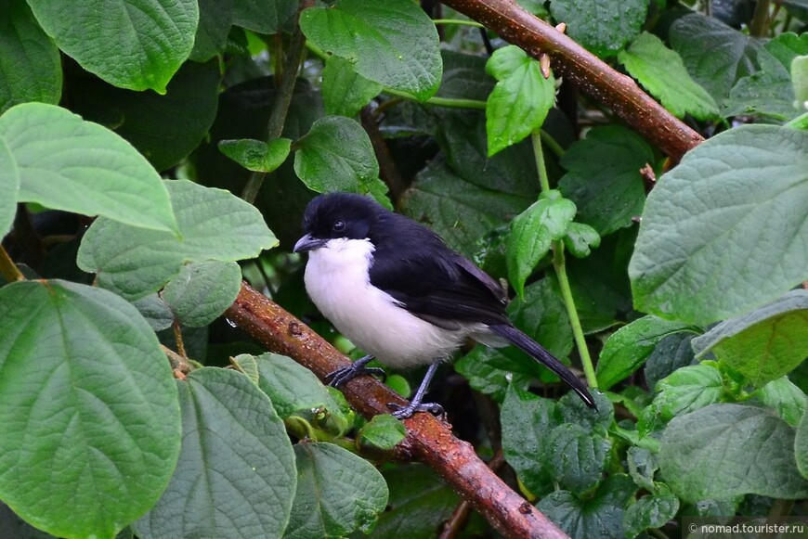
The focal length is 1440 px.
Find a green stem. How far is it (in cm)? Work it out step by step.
Location: (562, 270)
Edges: (532, 133), (590, 385)
Apparent span = sqrt((590 - 532)^2 + (385 - 133)^2) = 259 px
Real span ≈ 13.4 cm
Depth = focal length * real span / apparent span = 1440 * 13.4 / 259 = 74.5 cm
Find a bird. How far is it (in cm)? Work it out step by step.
Location: (402, 293)
Edges: (305, 229), (594, 404)
Apparent span = sqrt((594 - 305)^2 + (404 - 229)^2) = 338 px
Real span ≈ 18.9 cm
Depth = focal length * real span / apparent span = 1440 * 18.9 / 338 = 80.5 cm
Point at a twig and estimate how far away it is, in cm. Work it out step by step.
Location: (417, 426)
Edges: (239, 295), (565, 537)
Apparent span = sqrt((565 - 239)^2 + (537 - 295)^2) = 406 px
Real span ≈ 17.0 cm
Depth = focal length * real span / apparent span = 1440 * 17.0 / 406 = 60.3 cm
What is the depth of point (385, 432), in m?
0.584
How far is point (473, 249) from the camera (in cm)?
80.0
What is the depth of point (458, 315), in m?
0.800
